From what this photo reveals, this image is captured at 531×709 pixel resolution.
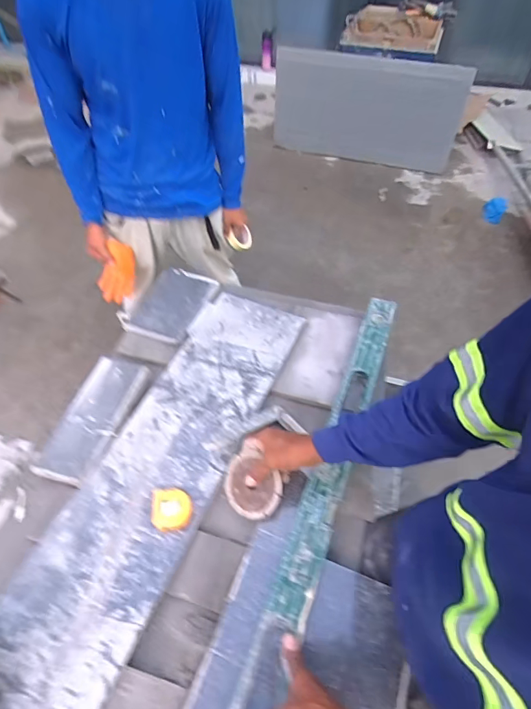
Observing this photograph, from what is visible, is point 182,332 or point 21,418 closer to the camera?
point 182,332

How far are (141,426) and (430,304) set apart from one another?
5.659 ft

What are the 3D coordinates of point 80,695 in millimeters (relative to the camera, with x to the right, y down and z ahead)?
(-239, 439, 536)

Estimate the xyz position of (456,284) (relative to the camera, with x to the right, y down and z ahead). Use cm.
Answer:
(99.8, -36.6, 216.5)

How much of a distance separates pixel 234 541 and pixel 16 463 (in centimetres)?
123.2

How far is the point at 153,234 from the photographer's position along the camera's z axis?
3.982 feet

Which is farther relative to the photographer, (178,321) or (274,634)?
(178,321)

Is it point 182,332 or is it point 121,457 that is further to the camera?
point 182,332

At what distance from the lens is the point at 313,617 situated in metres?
0.580

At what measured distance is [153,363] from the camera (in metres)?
0.888

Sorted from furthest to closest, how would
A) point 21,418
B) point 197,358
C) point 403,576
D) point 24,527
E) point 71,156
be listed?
point 21,418
point 71,156
point 197,358
point 24,527
point 403,576

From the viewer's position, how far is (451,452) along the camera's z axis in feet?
1.749

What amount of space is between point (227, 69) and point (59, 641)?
1.198 m

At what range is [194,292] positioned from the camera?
990 mm

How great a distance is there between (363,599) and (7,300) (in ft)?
6.911

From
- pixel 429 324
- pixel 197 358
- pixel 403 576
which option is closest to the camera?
pixel 403 576

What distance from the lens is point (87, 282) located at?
1931 mm

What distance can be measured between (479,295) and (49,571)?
2.154 metres

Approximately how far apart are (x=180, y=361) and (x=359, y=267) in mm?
1592

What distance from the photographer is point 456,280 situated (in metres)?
2.175

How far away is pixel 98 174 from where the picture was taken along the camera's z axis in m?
1.097

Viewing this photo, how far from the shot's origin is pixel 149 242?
1240 millimetres

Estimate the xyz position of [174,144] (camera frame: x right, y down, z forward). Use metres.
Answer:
(-0.233, -0.538, 1.063)
